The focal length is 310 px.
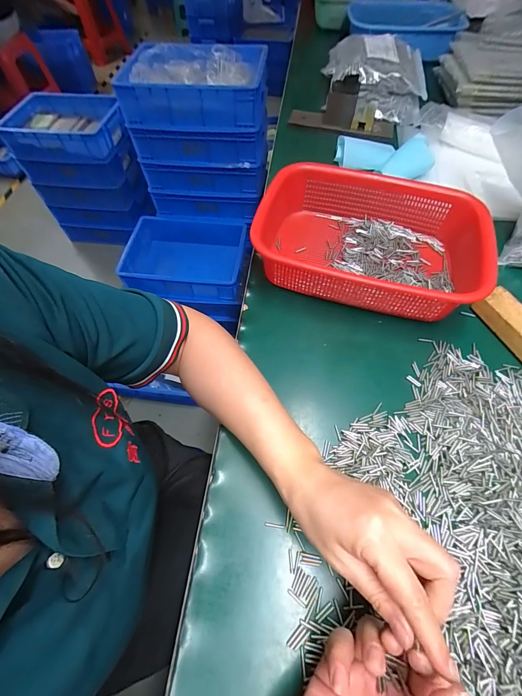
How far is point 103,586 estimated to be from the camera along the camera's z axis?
0.22 metres

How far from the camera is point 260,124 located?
931mm

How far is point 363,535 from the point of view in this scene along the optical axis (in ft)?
0.65

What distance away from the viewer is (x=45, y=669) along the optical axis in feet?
0.57

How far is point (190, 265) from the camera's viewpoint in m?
1.28

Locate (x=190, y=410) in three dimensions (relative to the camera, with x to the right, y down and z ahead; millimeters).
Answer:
(-253, 222, 1118)

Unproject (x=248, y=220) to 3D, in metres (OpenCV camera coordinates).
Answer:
(-0.048, -0.470, 1.155)

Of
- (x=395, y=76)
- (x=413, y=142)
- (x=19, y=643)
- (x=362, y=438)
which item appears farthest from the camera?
(x=395, y=76)

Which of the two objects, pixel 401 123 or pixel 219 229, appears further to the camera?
pixel 219 229

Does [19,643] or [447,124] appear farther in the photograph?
[447,124]

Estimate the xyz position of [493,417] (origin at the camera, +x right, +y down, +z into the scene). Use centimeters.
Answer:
(24.9, 7.4, 33.5)

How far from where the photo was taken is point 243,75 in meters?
0.88

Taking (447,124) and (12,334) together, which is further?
(447,124)

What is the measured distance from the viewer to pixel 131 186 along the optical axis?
1403mm

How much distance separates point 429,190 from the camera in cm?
43.9

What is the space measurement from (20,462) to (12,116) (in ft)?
5.19

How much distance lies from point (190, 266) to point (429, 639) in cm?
126.8

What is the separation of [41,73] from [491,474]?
292.1cm

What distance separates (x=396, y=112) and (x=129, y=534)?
863mm

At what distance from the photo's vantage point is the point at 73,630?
0.628 feet

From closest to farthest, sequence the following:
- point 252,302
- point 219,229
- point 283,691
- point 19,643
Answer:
point 19,643 → point 283,691 → point 252,302 → point 219,229

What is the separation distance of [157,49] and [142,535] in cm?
132.1

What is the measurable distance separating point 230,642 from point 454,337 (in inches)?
15.47
